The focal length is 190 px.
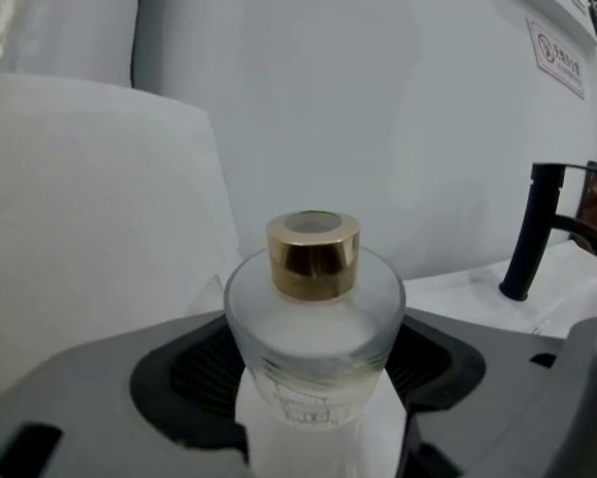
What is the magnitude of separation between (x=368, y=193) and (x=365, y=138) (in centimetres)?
6.8

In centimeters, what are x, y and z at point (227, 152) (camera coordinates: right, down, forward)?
(-8.9, -10.5, 21.5)

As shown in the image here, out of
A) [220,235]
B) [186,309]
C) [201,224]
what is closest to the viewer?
[186,309]

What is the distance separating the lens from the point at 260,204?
0.240 meters

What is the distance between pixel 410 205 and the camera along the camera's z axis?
0.755 ft

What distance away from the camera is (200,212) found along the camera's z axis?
16.8 centimetres

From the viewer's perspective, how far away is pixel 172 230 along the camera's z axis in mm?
135

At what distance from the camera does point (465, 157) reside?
196 mm

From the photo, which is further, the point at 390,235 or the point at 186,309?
the point at 390,235

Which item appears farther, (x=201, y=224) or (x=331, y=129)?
(x=331, y=129)

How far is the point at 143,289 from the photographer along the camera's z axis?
0.106 metres

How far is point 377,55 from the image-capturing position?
0.156 meters

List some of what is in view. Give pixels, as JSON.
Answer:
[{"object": "frosted glass bottle", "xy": [313, 310]}, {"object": "black faucet", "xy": [539, 228]}]

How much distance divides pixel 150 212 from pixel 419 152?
0.284 meters

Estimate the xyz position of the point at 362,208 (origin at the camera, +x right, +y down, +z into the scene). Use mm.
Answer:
(81, -38, 235)

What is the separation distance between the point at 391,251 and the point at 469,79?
27.5 cm

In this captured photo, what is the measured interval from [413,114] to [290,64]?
0.527 feet

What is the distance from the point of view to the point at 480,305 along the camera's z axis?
0.197 metres
